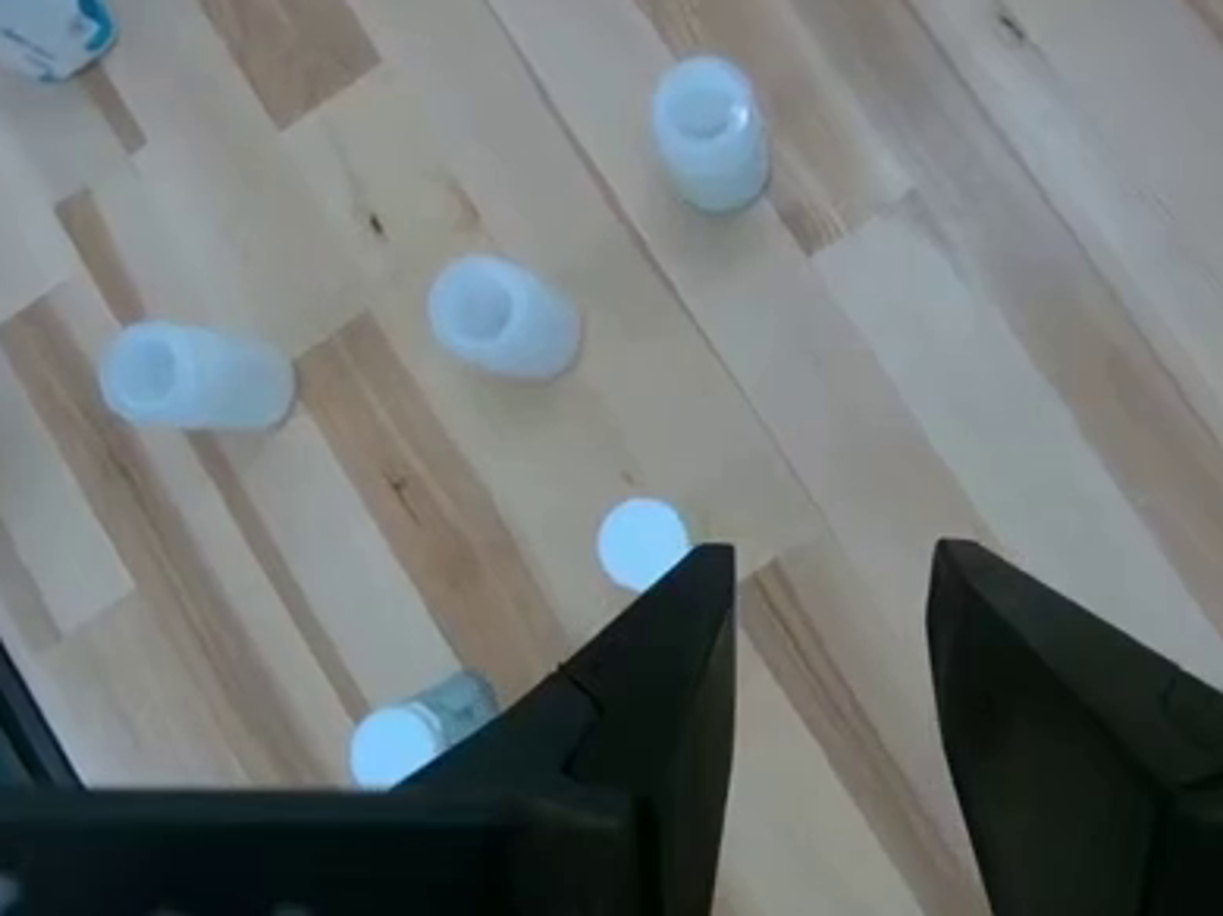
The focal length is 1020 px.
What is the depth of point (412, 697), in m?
0.335
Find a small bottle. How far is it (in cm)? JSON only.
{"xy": [186, 374], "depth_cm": 30.6}
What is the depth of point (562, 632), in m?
0.353
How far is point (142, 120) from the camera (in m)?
0.375
